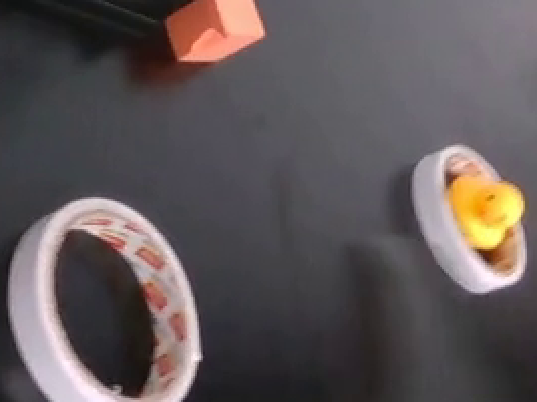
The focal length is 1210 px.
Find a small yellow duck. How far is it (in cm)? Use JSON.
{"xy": [489, 208], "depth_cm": 78.0}
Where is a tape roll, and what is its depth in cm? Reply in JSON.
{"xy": [65, 364], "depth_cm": 8.7}
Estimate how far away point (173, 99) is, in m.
0.640
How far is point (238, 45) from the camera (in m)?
0.660
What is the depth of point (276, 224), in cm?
65.1
